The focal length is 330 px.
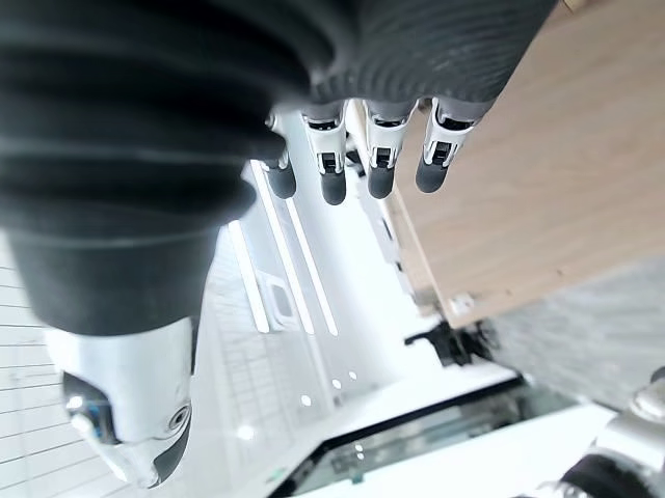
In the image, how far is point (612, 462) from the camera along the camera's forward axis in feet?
0.74

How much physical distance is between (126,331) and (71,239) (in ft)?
0.07

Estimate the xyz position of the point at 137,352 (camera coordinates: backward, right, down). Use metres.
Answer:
(-0.070, -0.038, 0.019)

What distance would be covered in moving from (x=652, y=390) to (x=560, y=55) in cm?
55.9

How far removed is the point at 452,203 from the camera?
0.59 metres

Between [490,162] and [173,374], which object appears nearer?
[173,374]

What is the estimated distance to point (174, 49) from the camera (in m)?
0.04

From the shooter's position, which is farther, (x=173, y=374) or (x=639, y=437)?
(x=639, y=437)

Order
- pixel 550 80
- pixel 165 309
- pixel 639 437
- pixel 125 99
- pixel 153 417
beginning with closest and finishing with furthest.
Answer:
pixel 125 99, pixel 165 309, pixel 153 417, pixel 639 437, pixel 550 80

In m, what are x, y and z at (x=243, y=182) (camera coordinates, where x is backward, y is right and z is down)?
(-0.066, -0.015, -0.017)

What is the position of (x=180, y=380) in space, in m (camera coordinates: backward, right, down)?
(-0.090, -0.037, 0.032)

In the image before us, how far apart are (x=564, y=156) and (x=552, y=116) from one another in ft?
0.23

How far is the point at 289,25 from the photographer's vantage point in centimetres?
5.3

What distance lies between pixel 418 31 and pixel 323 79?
22mm

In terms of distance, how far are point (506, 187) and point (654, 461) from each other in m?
0.47

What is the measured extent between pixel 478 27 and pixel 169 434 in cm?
12.9

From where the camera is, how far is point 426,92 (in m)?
0.09

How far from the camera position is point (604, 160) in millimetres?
559

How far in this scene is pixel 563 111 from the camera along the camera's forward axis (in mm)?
557

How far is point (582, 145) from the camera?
1.838ft

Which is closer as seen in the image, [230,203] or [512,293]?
[230,203]

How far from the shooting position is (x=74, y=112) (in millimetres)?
44

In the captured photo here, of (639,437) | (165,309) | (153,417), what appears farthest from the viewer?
(639,437)
